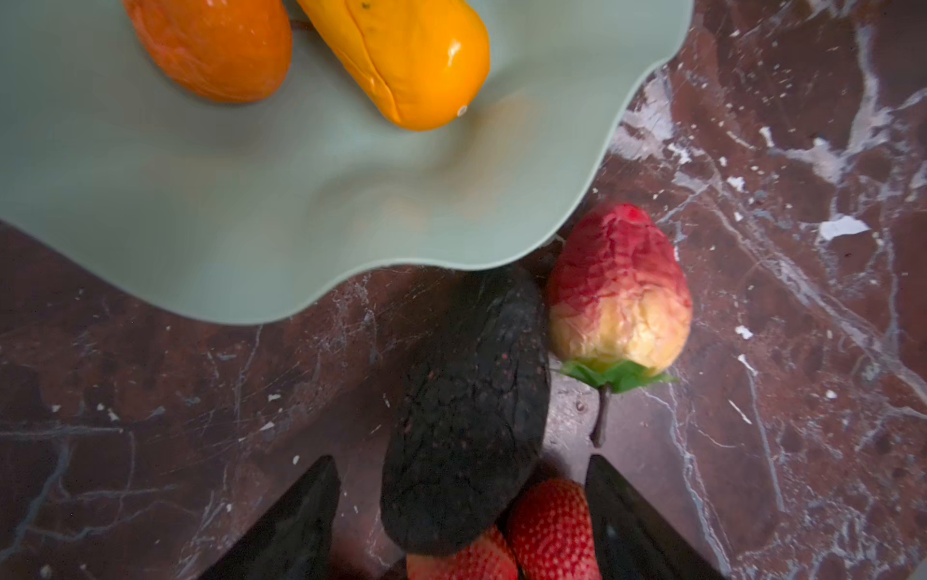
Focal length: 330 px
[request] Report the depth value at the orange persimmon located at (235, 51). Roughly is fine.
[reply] approx. 10 centimetres
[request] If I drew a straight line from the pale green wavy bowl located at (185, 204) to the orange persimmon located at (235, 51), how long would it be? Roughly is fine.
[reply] approx. 5 centimetres
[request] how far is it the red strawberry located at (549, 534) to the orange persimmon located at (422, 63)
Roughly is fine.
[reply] approx. 16 centimetres
